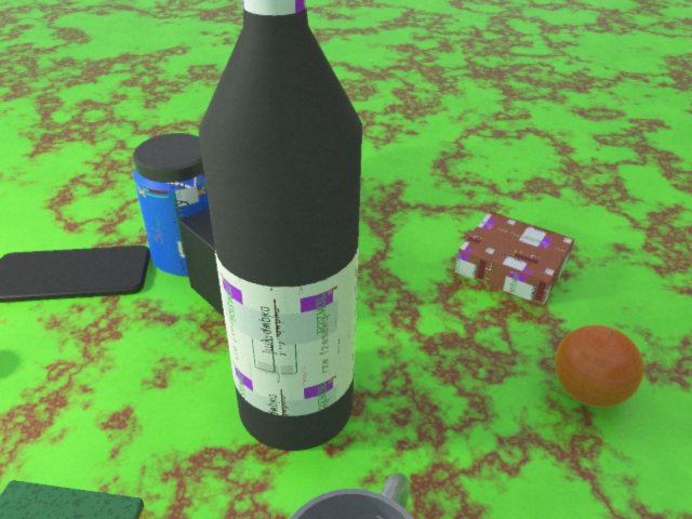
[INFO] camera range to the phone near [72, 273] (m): 0.585
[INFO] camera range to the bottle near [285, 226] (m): 0.325
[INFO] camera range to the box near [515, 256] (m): 0.581
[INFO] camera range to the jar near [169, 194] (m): 0.533
